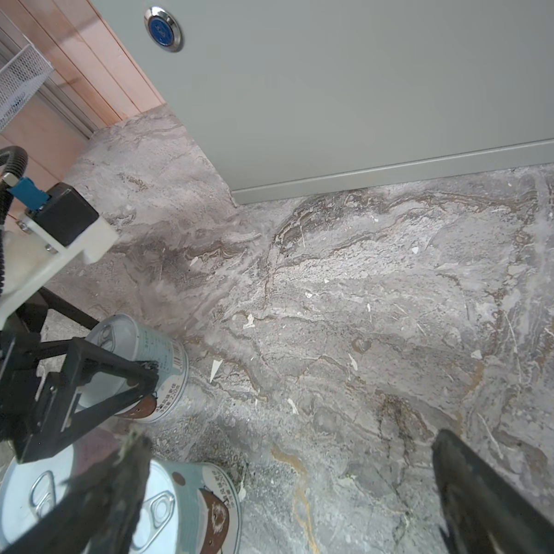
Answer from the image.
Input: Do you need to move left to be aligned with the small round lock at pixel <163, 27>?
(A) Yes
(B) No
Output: A
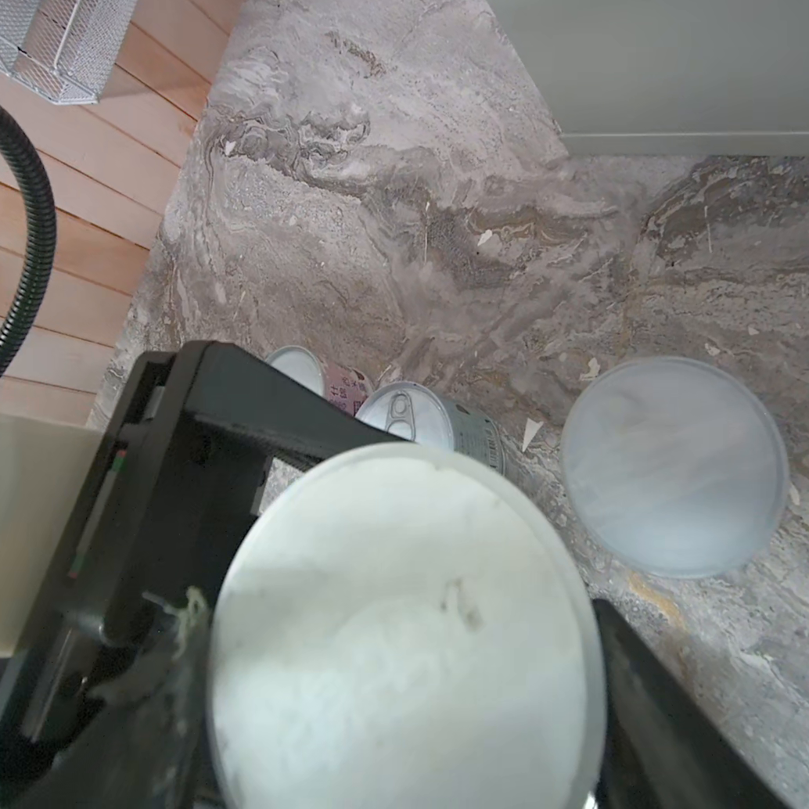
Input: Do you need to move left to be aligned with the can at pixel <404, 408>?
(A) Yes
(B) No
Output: B
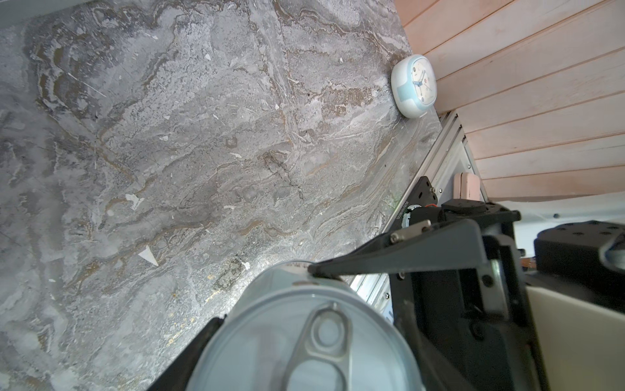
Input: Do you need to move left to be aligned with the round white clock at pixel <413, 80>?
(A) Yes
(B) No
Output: B
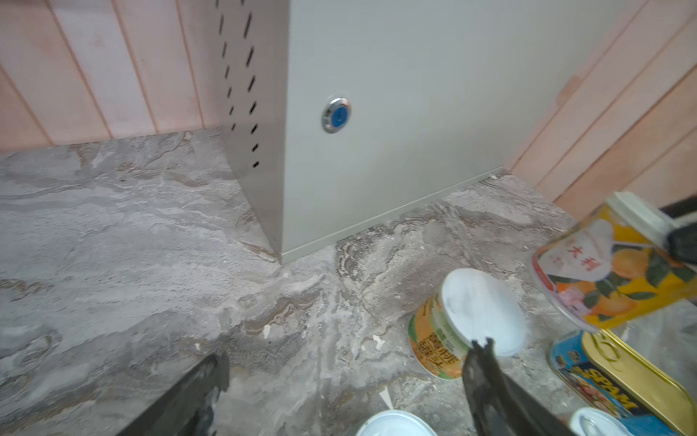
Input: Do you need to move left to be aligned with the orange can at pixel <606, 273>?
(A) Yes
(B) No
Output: B
